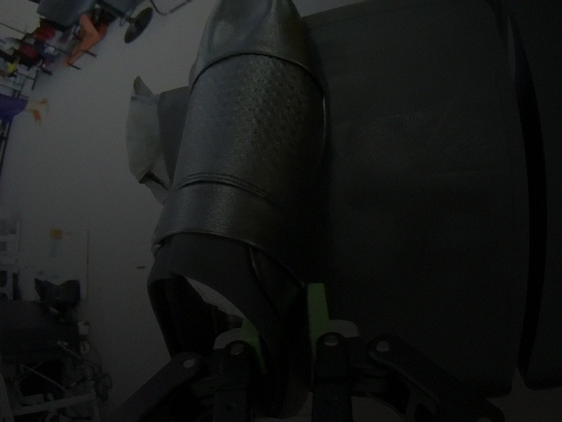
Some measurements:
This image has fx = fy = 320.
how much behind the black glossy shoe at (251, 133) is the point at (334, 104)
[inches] 1.6
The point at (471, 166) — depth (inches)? 5.8
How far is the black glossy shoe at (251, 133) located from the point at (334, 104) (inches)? 2.6
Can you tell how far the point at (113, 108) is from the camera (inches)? 83.8
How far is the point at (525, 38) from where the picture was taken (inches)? 4.8
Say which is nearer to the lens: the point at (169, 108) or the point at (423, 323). point at (423, 323)
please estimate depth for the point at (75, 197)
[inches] 88.1
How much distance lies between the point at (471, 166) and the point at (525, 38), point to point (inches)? 3.5
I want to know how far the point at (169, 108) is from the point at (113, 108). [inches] 77.5
